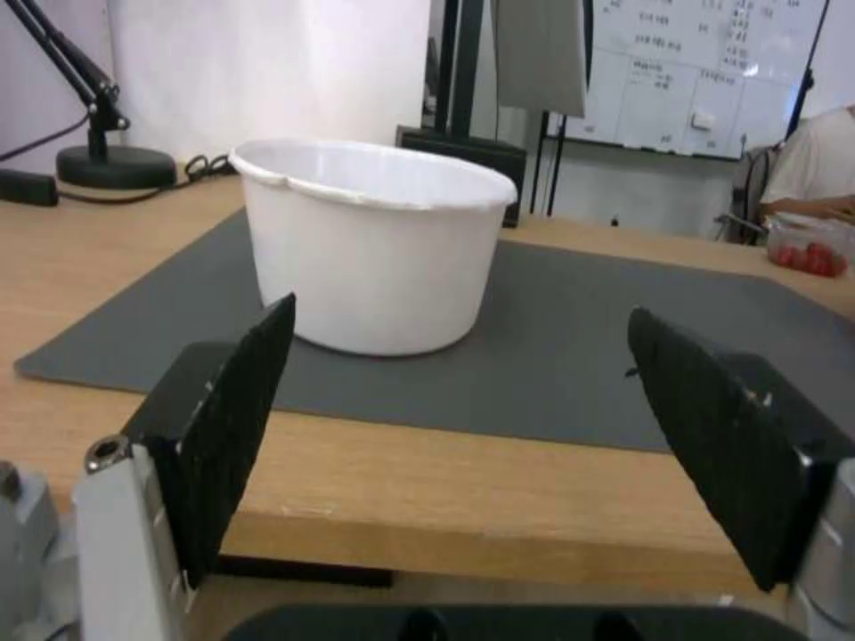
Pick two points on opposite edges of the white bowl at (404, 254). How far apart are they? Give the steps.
True size ~ 17.1 cm
Endpoints: (251, 233), (489, 266)
Apparent size = sqrt((489 - 251)**2 + (266 - 233)**2) = 240 px
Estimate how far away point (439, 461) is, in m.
0.238
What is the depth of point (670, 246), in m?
0.753
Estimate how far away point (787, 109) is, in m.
2.715
